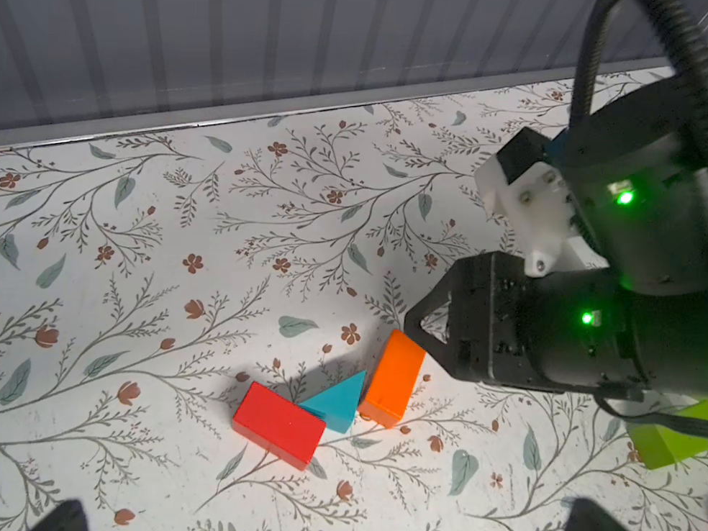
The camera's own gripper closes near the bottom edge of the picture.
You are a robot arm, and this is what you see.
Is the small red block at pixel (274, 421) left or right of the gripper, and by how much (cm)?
Best guess: 3.3 cm left.
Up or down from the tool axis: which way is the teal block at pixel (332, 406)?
It's down in the gripper's frame.
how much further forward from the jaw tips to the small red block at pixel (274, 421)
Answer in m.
0.179 m from the fingertips.
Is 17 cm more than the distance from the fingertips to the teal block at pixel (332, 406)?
No
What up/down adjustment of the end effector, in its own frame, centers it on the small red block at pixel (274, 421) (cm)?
It's 15.6 cm down in the gripper's frame.
